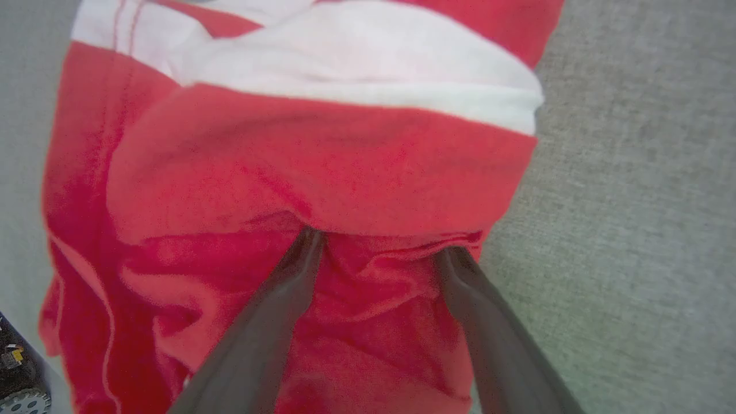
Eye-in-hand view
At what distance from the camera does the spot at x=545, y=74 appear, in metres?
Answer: 0.084 m
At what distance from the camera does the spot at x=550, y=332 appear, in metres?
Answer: 0.087 m
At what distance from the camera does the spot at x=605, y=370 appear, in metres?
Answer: 0.082 m
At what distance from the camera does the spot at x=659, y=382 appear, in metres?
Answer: 0.078 m
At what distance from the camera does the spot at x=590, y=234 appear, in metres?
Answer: 0.082 m
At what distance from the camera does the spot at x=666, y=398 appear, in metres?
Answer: 0.077 m
